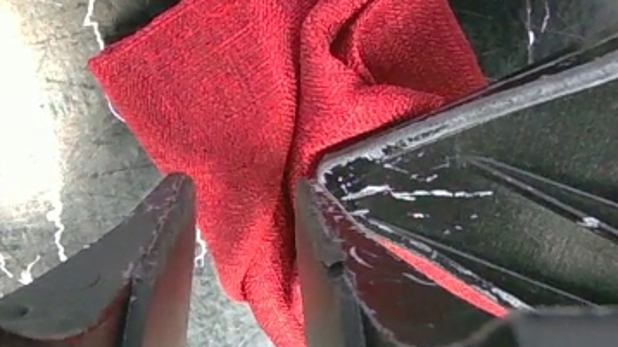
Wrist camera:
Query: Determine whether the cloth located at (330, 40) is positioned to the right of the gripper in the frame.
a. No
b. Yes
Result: b
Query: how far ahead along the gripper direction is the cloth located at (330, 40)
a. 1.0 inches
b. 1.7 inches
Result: a
